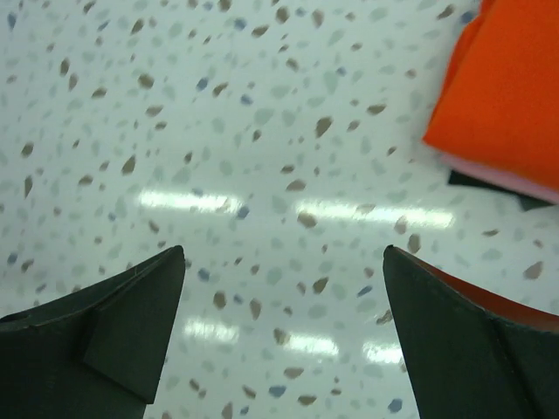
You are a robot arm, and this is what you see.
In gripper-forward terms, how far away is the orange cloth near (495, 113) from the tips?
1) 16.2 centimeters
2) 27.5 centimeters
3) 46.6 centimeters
1)

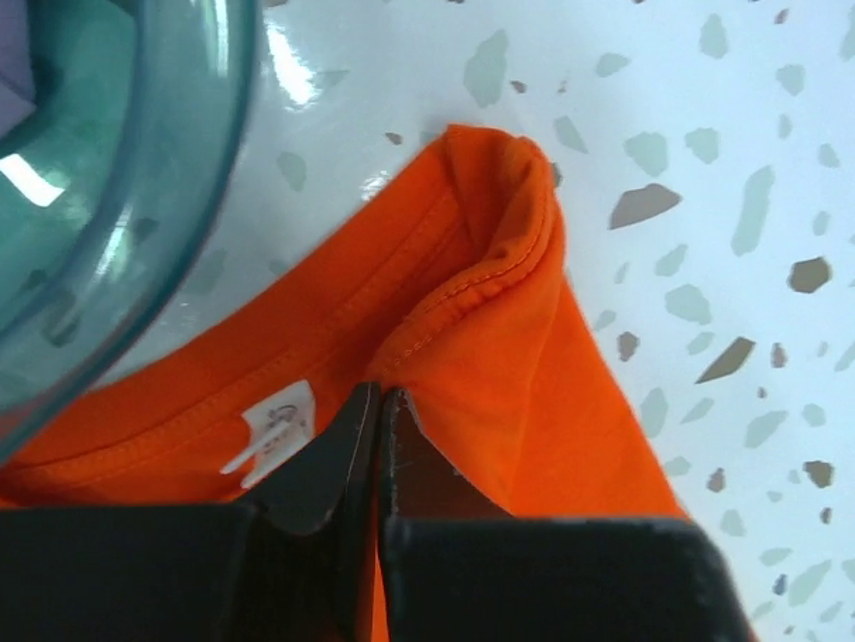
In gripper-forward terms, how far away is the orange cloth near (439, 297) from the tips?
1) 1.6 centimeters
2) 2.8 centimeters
2)

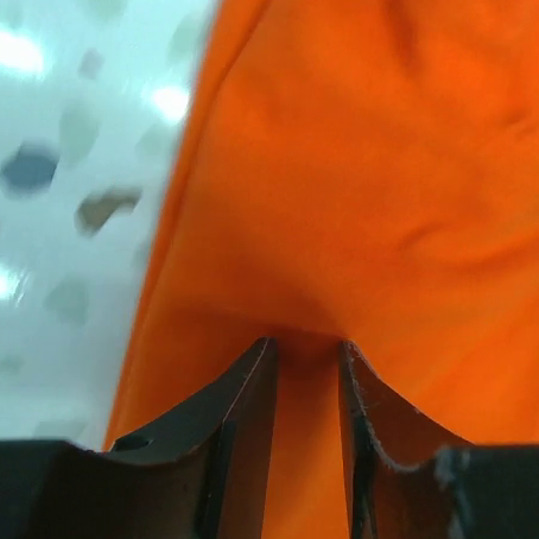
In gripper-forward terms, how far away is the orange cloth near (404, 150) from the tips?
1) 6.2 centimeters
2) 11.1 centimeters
1)

